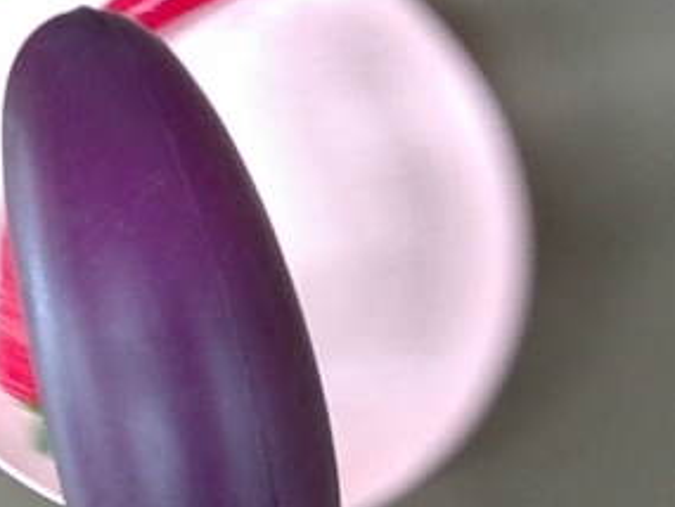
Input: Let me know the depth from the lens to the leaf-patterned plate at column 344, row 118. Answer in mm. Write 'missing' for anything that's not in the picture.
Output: missing
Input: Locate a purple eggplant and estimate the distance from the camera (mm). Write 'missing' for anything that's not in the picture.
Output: column 171, row 344, 114mm
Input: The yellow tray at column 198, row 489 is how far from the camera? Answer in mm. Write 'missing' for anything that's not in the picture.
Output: missing
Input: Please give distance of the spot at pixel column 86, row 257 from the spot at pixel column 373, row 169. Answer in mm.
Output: 158
